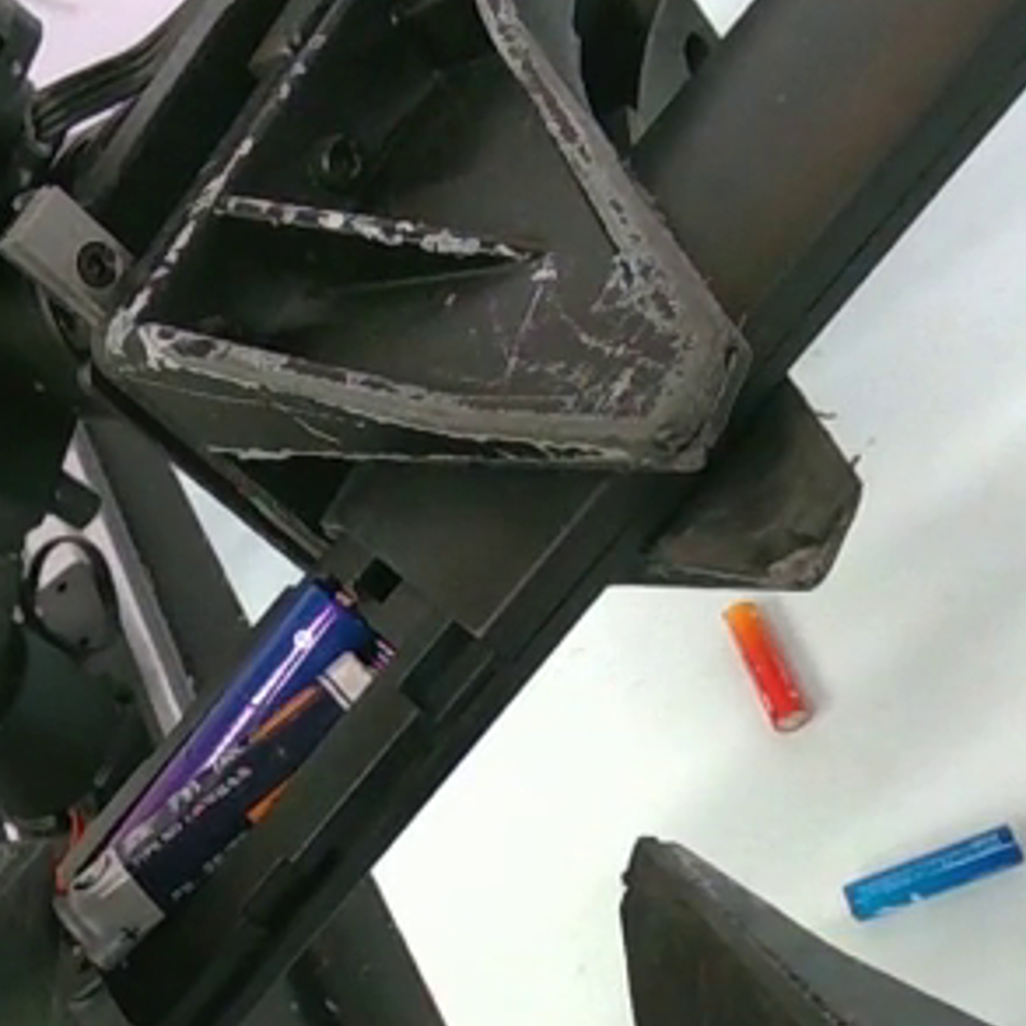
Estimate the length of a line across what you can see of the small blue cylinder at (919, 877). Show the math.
Real size: about 4.3 cm
Edges: (850, 904), (1020, 840)
Size in pixels = sqrt((1020 - 850)^2 + (904 - 840)^2) = 182 px
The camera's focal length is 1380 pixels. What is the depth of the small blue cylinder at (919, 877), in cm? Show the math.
Depth = focal length * real size / size in pixels = 1380 * 4.3 / 182 = 32.6 cm
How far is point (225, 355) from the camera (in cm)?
16.0
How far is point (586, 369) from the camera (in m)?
0.132
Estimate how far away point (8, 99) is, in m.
0.243
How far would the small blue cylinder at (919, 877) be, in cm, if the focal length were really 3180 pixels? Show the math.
Depth = focal length * real size / size in pixels = 3180 * 4.3 / 182 = 75.1 cm
